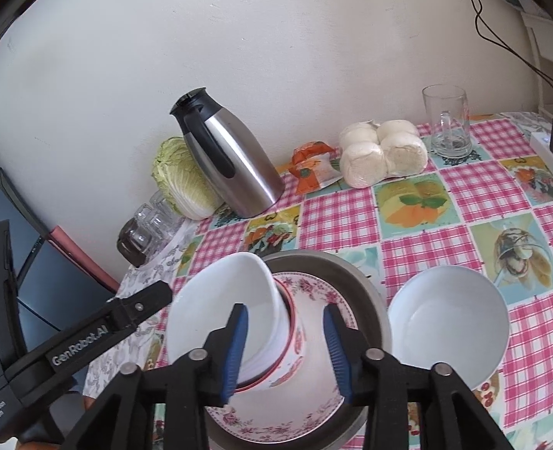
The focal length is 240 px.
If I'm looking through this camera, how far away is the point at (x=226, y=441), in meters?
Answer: That's 0.144 m.
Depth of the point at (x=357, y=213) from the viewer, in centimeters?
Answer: 33.9 cm or so.
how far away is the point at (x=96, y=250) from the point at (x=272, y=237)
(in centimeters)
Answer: Somewhere around 131.8 cm.
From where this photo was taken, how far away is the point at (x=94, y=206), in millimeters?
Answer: 848 mm.
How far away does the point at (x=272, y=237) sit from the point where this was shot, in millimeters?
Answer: Estimated at 403 mm.
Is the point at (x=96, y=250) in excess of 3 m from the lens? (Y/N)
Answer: N
